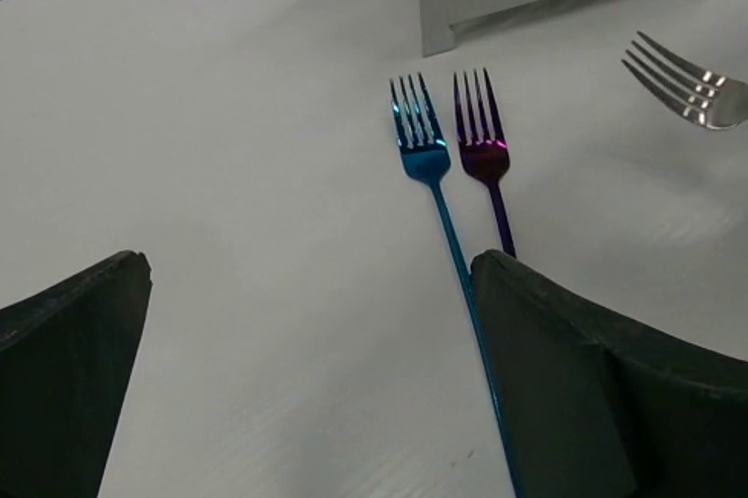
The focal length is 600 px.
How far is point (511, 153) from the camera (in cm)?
30.4
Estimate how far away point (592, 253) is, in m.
0.267
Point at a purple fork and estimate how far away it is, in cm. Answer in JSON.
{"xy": [485, 153], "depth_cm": 30.4}
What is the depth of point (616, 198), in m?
0.280
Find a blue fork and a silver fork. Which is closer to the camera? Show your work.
Blue fork: at (423, 149), depth ≈ 31.1 cm
Silver fork: at (705, 97), depth ≈ 26.5 cm
Comparison: 26.5 < 31.1
Closer to the camera: silver fork
